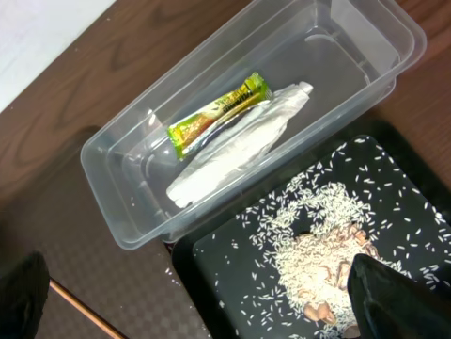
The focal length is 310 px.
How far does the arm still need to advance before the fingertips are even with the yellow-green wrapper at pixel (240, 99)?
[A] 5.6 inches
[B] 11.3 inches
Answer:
B
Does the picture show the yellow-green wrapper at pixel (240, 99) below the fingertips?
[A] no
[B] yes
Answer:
A
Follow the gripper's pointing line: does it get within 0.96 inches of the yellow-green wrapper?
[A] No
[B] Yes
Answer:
A
